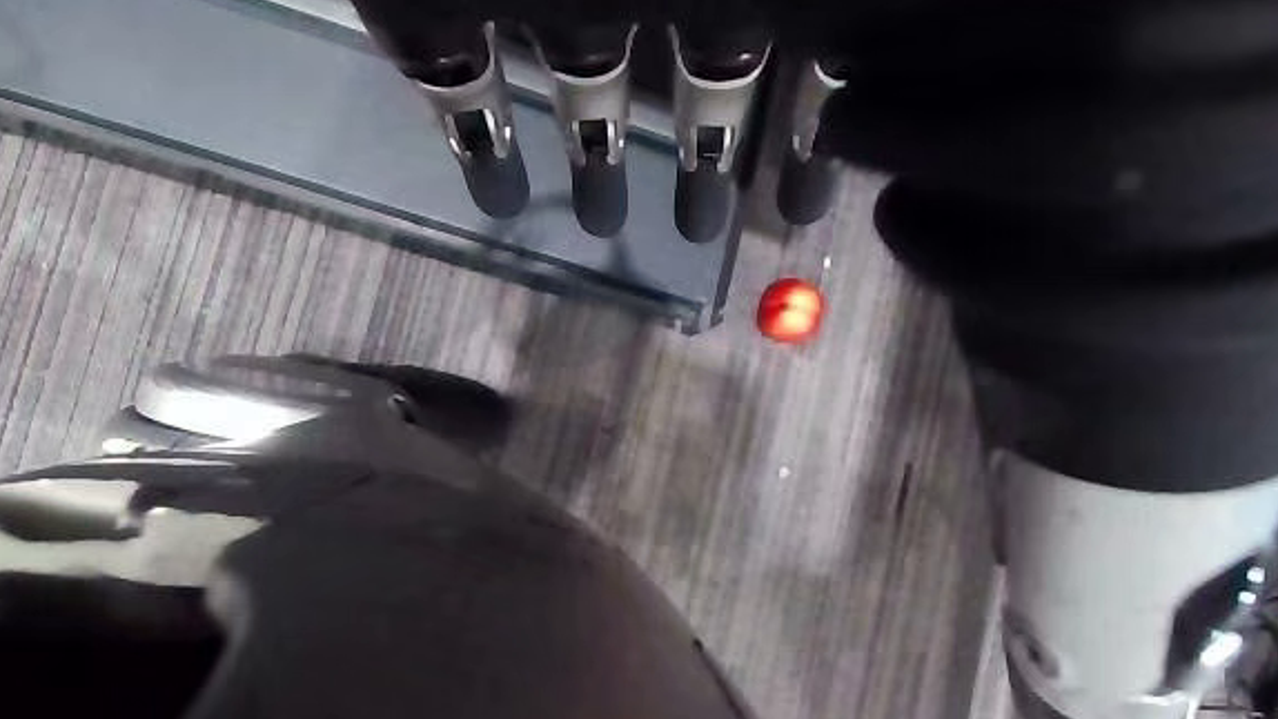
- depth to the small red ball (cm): 54.4
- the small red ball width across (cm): 5.2
